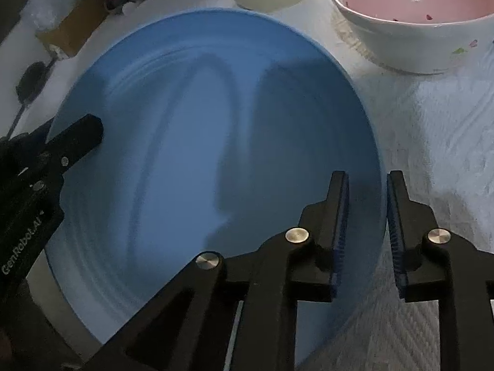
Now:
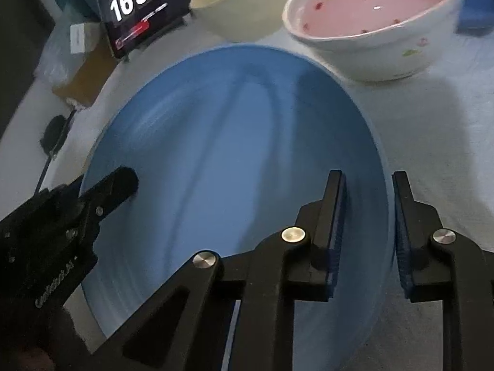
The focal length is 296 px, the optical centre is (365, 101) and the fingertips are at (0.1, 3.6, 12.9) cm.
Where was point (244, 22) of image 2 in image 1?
out of view
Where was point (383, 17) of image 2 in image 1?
[419, 10]
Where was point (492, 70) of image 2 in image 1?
out of view
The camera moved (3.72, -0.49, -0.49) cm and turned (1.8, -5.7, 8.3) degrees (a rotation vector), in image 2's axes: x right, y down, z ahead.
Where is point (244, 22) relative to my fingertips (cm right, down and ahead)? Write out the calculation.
In image 1: out of view, so can't triangulate
Depth ≈ 25.6 cm
Right of the camera ≈ -11.4 cm
Down from the camera ≈ -7.4 cm
Offset = (right, down, depth) - fingertips = (-11.4, -7.4, 25.6) - (0.1, 3.6, 12.9) = (-11.5, -11.0, 12.7) cm
If I closed now, would that point be between the fingertips? no
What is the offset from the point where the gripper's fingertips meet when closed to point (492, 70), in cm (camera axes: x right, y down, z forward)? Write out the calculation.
In image 1: out of view, so can't triangulate
Depth ≈ 17.0 cm
Right of the camera ≈ 7.9 cm
Down from the camera ≈ -1.9 cm
Offset = (right, down, depth) - fingertips = (7.9, -1.9, 17.0) - (0.1, 3.6, 12.9) = (7.8, -5.5, 4.1) cm
If I closed now, would that point be between the fingertips? no
